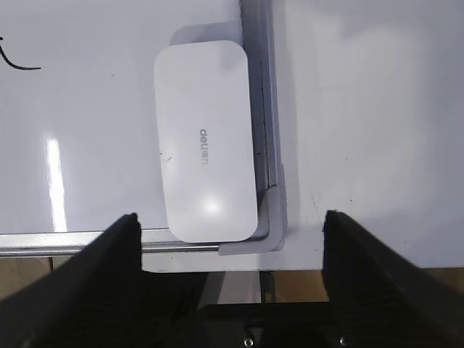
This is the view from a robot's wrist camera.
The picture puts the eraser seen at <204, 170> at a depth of 22.5 cm.
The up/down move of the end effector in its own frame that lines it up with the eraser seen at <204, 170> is 2.5 cm down.
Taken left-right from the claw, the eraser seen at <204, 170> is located 1.4 cm to the left.
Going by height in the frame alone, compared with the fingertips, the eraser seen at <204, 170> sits higher.
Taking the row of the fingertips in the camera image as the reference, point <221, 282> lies below it.
